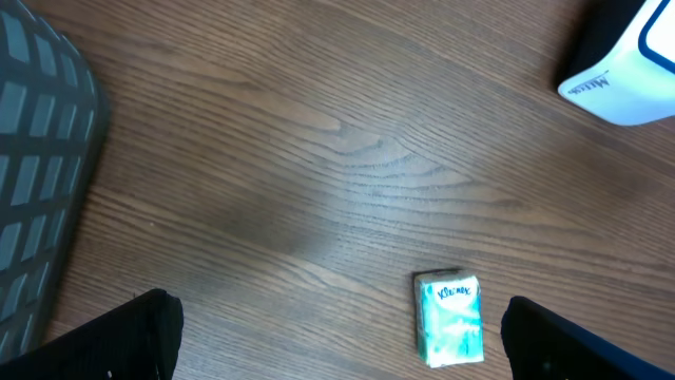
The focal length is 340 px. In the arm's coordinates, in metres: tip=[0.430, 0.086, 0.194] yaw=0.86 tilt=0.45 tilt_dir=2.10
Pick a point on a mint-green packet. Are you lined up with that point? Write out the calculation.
Mint-green packet: pixel (446, 289)
Where the gripper would land: (301, 222)
Gap right in the picture ≈ 0.119 m
Gap up in the picture ≈ -0.054 m
Picture right, in the arm's axes = (cos(yaw), sin(yaw)) = (cos(0.86), sin(0.86)) = (0.652, 0.758)
Picture up, in the arm's axes = (-sin(yaw), cos(yaw)) = (-0.758, 0.652)
Move = gap right · picture right + gap up · picture up = 0.119 · (0.652, 0.758) + (-0.054) · (-0.758, 0.652) = (0.119, 0.055) m
Goal = tip + move = (0.430, 0.086) + (0.119, 0.055) = (0.549, 0.141) m
Length of the move = √(0.119² + 0.055²) = 0.131 m
Lined up (within 0.02 m)? 0.131 ≥ 0.02, so no
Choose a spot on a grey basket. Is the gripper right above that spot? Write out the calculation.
Grey basket: pixel (53, 96)
Where the gripper would land: (301, 222)
Gap right in the picture ≈ -0.137 m
Gap up in the picture ≈ 0.080 m
Picture right, in the arm's axes = (cos(yaw), sin(yaw)) = (cos(0.86), sin(0.86)) = (0.652, 0.758)
Picture up, in the arm's axes = (-sin(yaw), cos(yaw)) = (-0.758, 0.652)
Move = gap right · picture right + gap up · picture up = -0.137 · (0.652, 0.758) + 0.080 · (-0.758, 0.652) = (-0.150, -0.052) m
Goal = tip + move = (0.430, 0.086) + (-0.150, -0.052) = (0.280, 0.034) m
Length of the move = √((-0.150)² + (-0.052)²) = 0.159 m
Lined up (within 0.02 m)? 0.159 ≥ 0.02, so no
